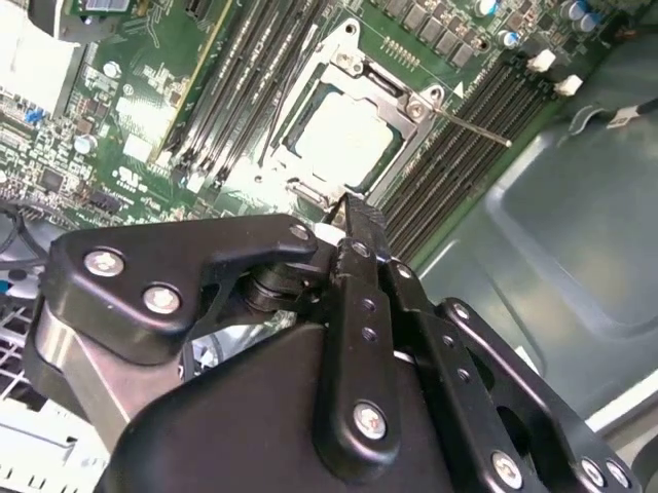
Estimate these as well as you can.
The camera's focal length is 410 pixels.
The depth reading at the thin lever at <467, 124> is 0.227 metres.
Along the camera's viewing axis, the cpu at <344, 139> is 0.225 metres out.
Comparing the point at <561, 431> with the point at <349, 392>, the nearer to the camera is the point at <349, 392>.
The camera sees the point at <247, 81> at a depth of 0.214 metres.
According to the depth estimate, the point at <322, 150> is 0.228 metres from the camera.
